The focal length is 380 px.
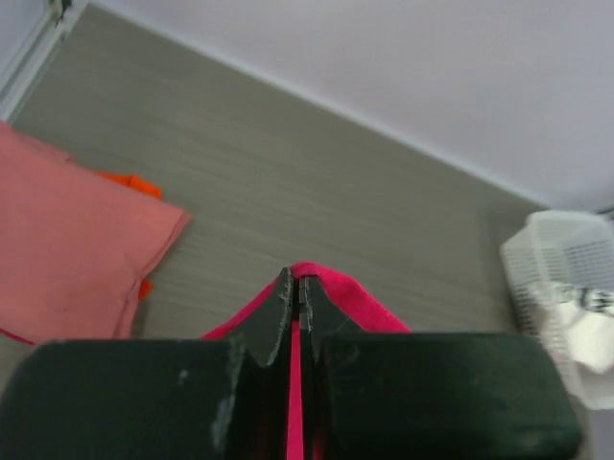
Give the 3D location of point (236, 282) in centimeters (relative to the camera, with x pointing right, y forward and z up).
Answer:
(-10.5, 55.2, -7.4)

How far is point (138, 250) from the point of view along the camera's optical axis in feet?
1.51

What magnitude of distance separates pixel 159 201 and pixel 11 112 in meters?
0.24

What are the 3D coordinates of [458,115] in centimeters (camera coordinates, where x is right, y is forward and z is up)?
(27.9, 69.6, 21.7)

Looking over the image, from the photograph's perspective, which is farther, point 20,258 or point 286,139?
point 286,139

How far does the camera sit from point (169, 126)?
1.922 ft

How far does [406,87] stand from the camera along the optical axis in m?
0.66

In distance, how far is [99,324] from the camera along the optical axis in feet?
1.35

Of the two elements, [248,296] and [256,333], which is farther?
[248,296]

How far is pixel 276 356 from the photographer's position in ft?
0.22

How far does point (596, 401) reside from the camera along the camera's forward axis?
25.46 inches

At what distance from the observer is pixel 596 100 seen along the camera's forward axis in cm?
61.1

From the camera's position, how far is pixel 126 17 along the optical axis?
0.62m

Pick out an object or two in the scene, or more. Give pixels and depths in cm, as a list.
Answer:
- folded pink shirt [67,249]: 42.1 cm
- white shirt [587,331]: 69.5 cm
- red shirt [136,182]: 52.6 cm
- white lattice basket [561,254]: 85.1 cm

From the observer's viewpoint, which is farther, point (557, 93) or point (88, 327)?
point (557, 93)

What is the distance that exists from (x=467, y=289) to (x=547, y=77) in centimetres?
38.6

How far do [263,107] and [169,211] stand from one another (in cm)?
27.8

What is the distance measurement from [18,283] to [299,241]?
36.7cm
